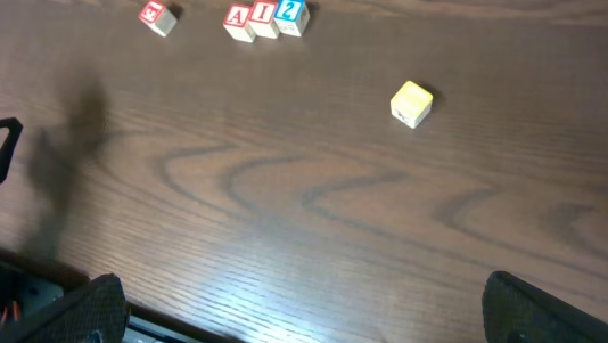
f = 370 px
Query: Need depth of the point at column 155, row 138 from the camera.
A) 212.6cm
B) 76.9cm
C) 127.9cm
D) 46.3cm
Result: D) 46.3cm
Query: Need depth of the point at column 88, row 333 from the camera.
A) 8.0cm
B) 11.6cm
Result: A) 8.0cm
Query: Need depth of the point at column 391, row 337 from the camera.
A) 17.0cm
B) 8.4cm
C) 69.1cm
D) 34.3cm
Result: D) 34.3cm
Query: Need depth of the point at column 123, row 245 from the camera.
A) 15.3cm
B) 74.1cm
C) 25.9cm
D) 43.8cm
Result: D) 43.8cm
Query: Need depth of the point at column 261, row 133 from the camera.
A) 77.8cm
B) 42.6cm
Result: B) 42.6cm
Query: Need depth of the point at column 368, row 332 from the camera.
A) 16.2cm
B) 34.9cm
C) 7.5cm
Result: B) 34.9cm
